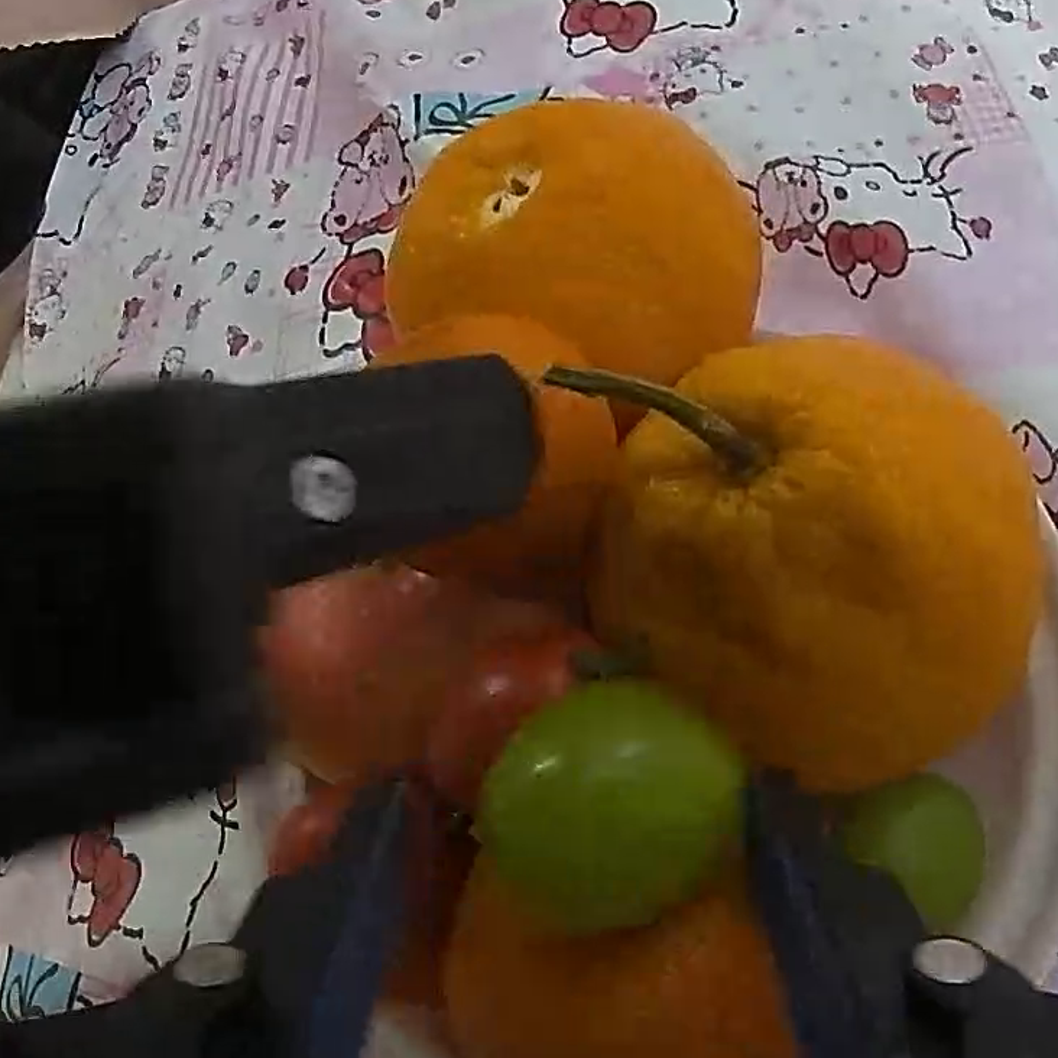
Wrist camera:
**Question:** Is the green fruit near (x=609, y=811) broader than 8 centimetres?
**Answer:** No

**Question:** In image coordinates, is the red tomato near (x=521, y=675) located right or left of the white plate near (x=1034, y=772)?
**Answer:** Left

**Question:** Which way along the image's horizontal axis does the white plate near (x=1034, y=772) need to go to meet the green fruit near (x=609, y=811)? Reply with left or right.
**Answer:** Left

